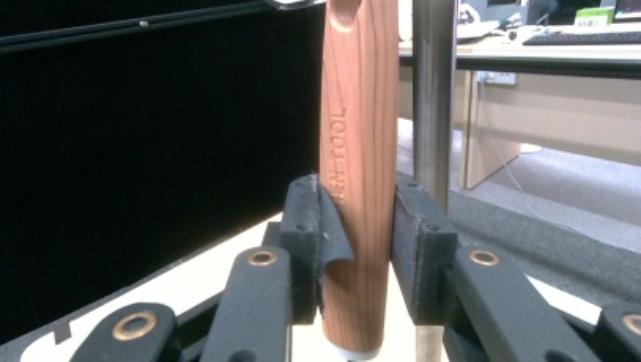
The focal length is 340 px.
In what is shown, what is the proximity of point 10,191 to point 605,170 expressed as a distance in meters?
2.910

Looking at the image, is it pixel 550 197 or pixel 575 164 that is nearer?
pixel 550 197

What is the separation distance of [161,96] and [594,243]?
6.521 ft

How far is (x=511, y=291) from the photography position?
0.060m

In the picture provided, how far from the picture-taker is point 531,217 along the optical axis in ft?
6.170

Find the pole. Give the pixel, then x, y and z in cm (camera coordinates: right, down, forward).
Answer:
(433,93), at (5.3, -4.1, 15.9)

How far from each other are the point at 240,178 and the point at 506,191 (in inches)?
67.90

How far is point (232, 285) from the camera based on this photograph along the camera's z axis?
0.061m

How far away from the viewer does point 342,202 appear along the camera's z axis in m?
0.091

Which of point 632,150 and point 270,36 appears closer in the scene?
point 270,36

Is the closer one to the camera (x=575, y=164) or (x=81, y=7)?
(x=81, y=7)

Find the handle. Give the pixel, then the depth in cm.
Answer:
(358,147), 8.7 cm

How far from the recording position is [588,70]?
95.3cm

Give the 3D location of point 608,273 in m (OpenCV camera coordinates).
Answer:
(1.265, 0.405, 1.494)

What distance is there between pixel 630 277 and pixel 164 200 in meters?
1.880

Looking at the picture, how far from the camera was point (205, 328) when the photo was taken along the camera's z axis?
66mm

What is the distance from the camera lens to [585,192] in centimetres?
200.4

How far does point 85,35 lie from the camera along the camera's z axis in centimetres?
84.7

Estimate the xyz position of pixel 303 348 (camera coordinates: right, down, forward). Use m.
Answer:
(-0.022, 0.210, 0.428)
